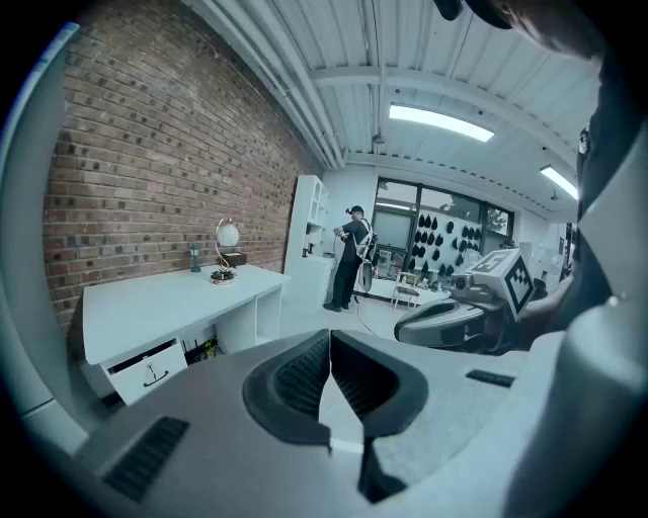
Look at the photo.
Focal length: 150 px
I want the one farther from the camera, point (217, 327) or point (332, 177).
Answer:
point (332, 177)
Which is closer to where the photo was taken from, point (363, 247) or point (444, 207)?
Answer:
point (363, 247)
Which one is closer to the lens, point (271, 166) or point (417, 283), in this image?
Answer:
point (271, 166)
